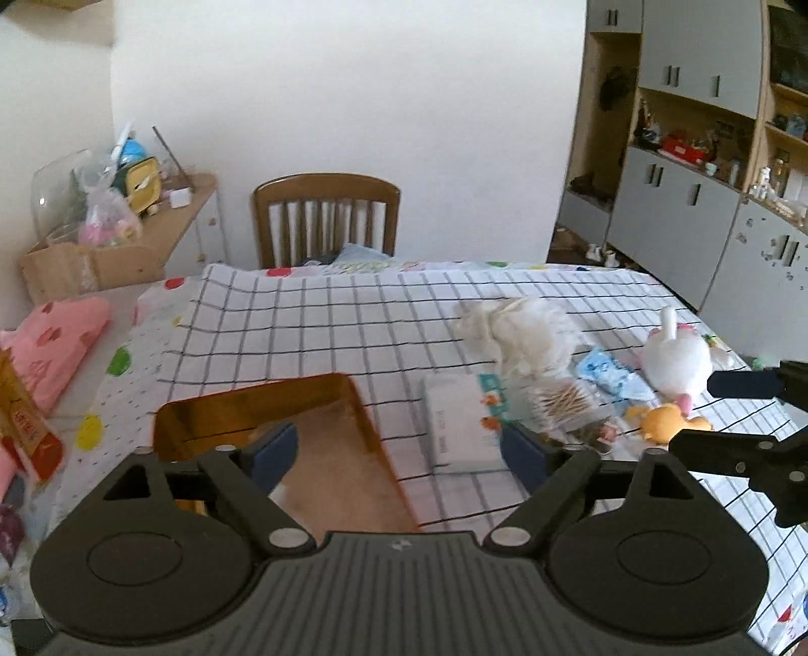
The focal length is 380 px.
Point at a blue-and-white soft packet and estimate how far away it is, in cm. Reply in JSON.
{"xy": [608, 375], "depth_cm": 42.1}
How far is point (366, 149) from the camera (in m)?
1.10
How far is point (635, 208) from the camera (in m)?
2.17
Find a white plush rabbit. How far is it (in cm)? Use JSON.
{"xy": [674, 355], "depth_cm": 37.8}
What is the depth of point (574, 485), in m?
0.08
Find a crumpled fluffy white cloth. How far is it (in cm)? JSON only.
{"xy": [525, 333], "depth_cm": 44.2}
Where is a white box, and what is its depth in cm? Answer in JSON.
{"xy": [457, 421], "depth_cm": 34.4}
